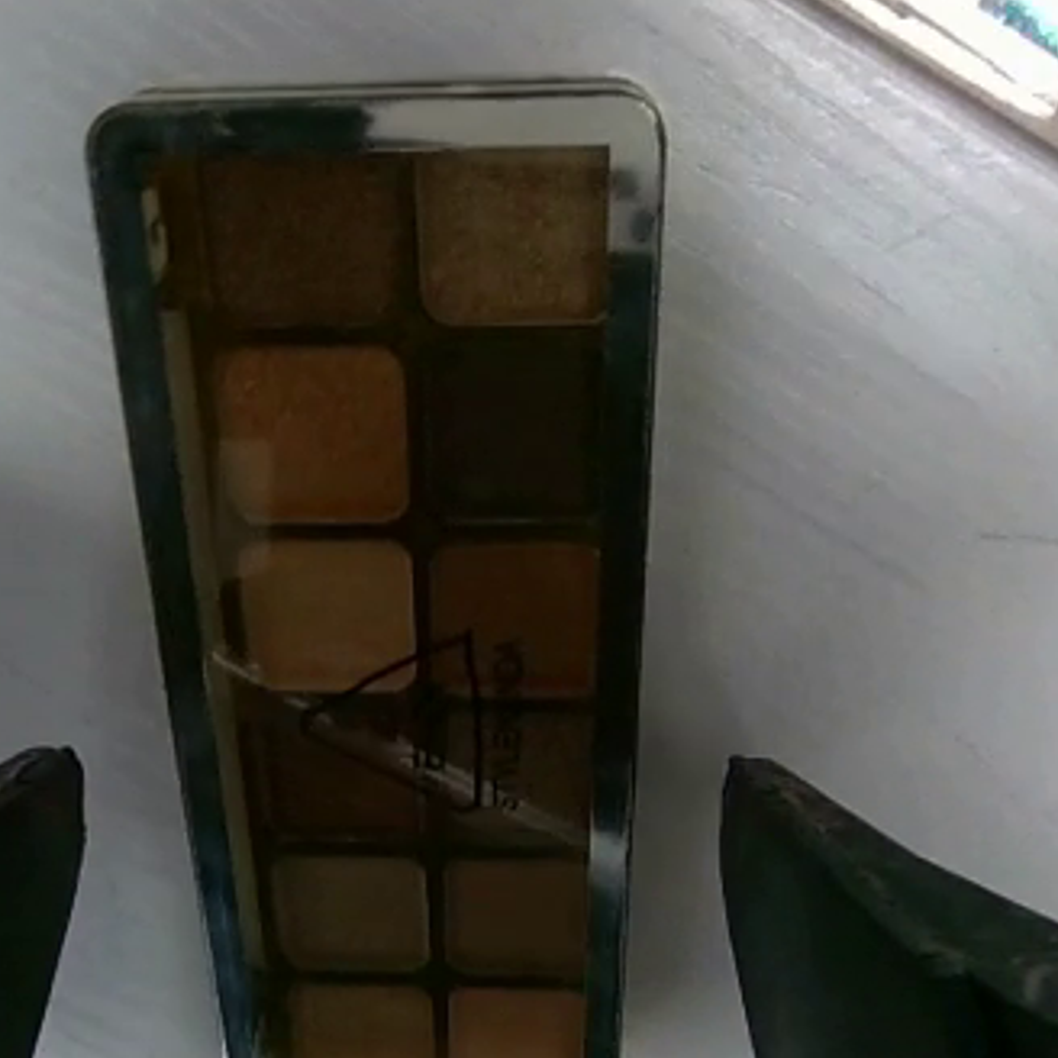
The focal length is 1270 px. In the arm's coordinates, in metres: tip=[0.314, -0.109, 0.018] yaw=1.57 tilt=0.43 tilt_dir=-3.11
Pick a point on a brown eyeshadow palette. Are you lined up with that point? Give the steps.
Brown eyeshadow palette: pixel (382, 295)
Going straight down, the gripper lands at: (394, 780)
Offset right in the picture ≈ 0.000 m
Offset up in the picture ≈ 0.057 m
Picture right, in the arm's axes = (cos(yaw), sin(yaw)) = (cos(1.57), sin(1.57)) = (0.001, 1.000)
Picture up, in the arm's axes = (-sin(yaw), cos(yaw)) = (-1.000, 0.001)
Move = offset right × picture right + offset up × picture up = 0.000 × (0.001, 1.000) + 0.057 × (-1.000, 0.001) = (-0.057, 0.000) m
Goal = tip + move = (0.314, -0.109) + (-0.057, 0.000) = (0.257, -0.109) m
Length of the move = √((-0.057)² + 0.000²) = 0.057 m
Lined up (within 0.02 m)? 0.057 ≥ 0.02, so no
